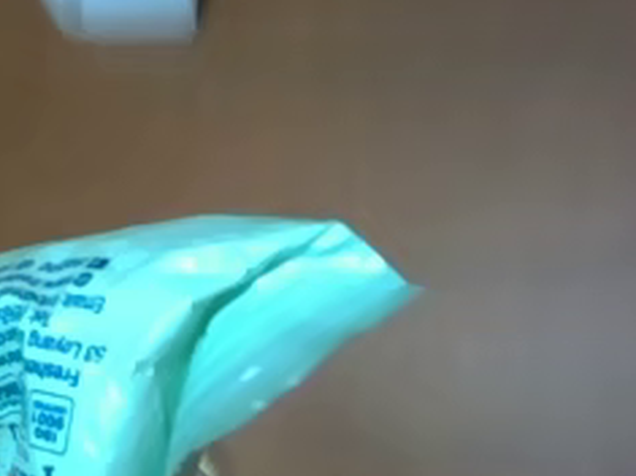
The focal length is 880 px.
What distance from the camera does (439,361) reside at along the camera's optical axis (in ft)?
1.415

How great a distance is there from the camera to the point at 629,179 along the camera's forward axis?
0.443m

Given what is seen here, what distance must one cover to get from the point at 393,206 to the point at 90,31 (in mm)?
208

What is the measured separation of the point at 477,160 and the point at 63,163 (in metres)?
0.221

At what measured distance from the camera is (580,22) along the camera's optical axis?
46.7cm

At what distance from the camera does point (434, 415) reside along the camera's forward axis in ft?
1.395

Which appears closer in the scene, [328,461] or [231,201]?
[328,461]

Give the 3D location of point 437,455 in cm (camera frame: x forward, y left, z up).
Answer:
(42.0, -5.1, -9.9)

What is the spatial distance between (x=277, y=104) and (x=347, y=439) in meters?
0.178

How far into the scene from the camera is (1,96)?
1.668 ft

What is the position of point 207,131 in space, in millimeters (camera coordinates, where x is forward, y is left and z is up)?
(481, 61, 58)

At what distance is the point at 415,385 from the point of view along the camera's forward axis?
43.0 cm

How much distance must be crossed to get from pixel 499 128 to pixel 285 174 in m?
0.104

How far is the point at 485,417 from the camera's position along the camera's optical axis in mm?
422

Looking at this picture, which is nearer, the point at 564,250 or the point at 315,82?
the point at 564,250

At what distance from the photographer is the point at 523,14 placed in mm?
473

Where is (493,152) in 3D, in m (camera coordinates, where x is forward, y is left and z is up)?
(0.456, -0.080, 0.041)

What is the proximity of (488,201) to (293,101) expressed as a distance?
111 mm

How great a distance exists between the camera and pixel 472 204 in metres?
0.450

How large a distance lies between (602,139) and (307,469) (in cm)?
20.6
